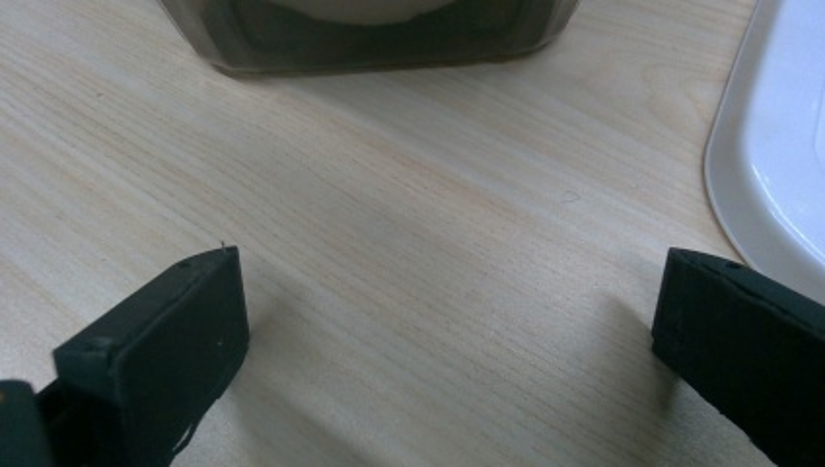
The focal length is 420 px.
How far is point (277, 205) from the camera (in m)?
0.113
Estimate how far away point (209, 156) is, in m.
0.120
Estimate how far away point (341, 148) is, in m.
0.122
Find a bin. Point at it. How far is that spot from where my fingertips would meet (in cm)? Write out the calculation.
Where the fingertips would meet: pixel (445, 257), depth ~ 11.2 cm
Bin: pixel (380, 45), depth ~ 12.4 cm
Forward = object depth - fingertip depth = 12.4 - 11.2 = 1.2 cm
Right of the fingertips ~ -1.8 cm
Down from the fingertips ~ -6.2 cm
Straight-line distance = sqrt(forward**2 + right**2 + down**2) = sqrt(1.2**2 + (-1.8)**2 + (-6.2)**2) = 6.6 cm
